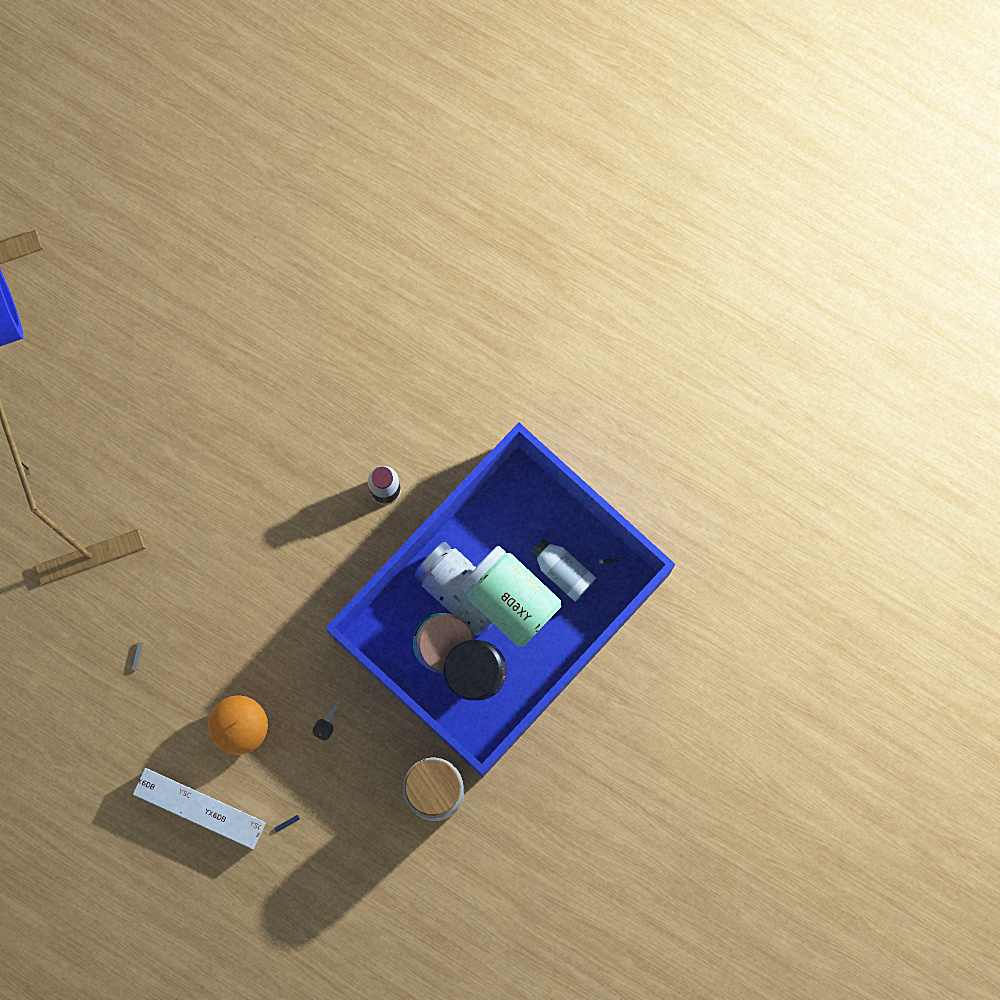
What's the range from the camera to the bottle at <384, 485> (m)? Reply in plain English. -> It's 3.44 m away.
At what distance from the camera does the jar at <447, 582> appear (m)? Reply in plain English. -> It's about 3.45 m away.
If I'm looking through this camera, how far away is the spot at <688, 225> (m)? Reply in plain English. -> That's 3.62 m.
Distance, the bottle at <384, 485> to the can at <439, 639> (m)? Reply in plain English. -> They're about 0.23 m apart.
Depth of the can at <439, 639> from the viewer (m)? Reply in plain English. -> Its depth is about 3.43 m.
